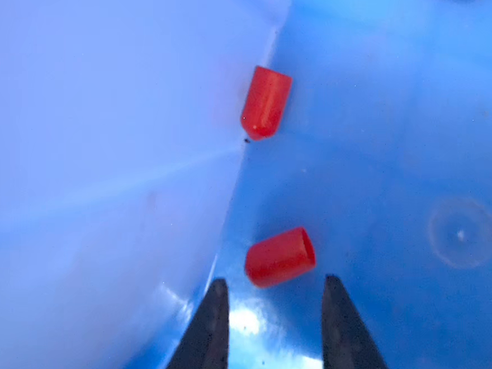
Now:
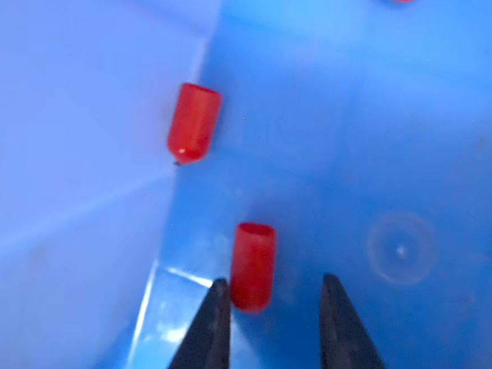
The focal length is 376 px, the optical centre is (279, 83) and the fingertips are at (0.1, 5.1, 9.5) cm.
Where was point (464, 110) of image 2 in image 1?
out of view
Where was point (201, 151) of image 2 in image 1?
[271, 128]
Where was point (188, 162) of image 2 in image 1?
[258, 139]
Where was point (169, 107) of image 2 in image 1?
[244, 86]
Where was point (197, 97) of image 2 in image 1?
[269, 78]
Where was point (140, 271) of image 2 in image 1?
[211, 236]
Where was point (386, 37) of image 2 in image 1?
[451, 29]
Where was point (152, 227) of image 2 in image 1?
[224, 197]
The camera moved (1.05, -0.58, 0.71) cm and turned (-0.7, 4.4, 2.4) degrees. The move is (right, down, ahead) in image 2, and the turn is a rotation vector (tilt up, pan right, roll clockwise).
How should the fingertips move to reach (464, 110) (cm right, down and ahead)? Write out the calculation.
Same point in image 1: out of view, so can't triangulate
Estimated depth: about 9.6 cm
Right of the camera = (x - centre x) * depth / focal length = (464 - 279) * 9.6 / 376 = 4.7 cm
Down from the camera = (y - centre y) * depth / focal length = (110 - 83) * 9.6 / 376 = 0.7 cm
From the fingertips = (right, down, depth) - fingertips = (4.7, 0.7, 9.6) - (0.1, 5.1, 9.5) = (4.6, -4.4, 0.1) cm
Between the fingers? no
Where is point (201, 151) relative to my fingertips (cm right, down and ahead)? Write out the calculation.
Same point in image 1: (271, 128)
Lens distortion: small
Corrected for the turn = (271, 128) rotated by (0.7, -4.4, -2.4) degrees = (244, 124)
Disparity in x = 244 - 201 = 43 px
Pixels from centre = 244 - 279 = -35 px
Depth = (focal length * move right - pixels from centre * move ahead) / disparity = (376 * 1.05 - (-35) * 0.71) / 43 = (394.8 - (-24.85)) / 43 = 419.65 / 43 = 9.8 cm
Right of the camera = (x - centre x) * depth / focal length = (201 - 279) * 9.8 / 376 = -2.0 cm
Down from the camera = (y - centre y) * depth / focal length = (151 - 83) * 9.8 / 376 = 1.8 cm
From the fingertips = (right, down, depth) - fingertips = (-2.0, 1.8, 9.8) - (0.1, 5.1, 9.5) = (-2.1, -3.3, 0.3) cm
Between the fingers? no
